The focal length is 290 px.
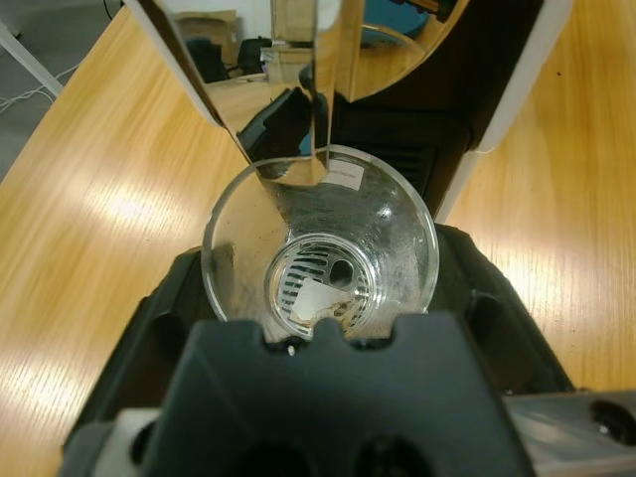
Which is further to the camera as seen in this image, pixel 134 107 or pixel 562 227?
pixel 134 107

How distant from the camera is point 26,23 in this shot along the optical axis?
2035 millimetres

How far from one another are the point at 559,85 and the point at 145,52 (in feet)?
1.345

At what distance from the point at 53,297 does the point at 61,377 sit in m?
0.065

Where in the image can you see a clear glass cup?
(321, 243)

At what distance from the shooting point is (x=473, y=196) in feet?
0.683

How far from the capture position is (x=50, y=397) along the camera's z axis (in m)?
0.203

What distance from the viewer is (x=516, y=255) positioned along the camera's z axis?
18.9cm

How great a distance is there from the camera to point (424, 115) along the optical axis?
8.1 centimetres

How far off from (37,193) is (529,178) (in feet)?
1.393

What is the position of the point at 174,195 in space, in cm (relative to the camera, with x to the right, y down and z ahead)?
(-12.7, -5.3, 24.9)

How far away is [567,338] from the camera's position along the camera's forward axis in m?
0.169

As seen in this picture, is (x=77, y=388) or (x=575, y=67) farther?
(x=575, y=67)

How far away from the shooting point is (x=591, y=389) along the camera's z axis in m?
0.158

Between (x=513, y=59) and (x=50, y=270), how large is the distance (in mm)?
327

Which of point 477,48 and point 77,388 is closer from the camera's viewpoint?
point 477,48

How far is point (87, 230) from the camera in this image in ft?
0.822

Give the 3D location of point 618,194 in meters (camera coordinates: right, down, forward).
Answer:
(0.197, -0.043, 0.193)
